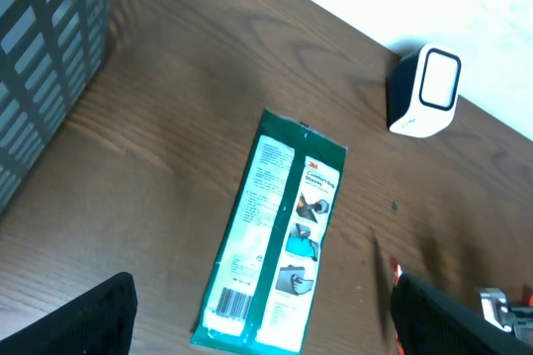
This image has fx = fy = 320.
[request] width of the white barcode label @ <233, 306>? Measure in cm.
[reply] Around 3.6 centimeters.
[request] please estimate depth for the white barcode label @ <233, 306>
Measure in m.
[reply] Around 0.366 meters.
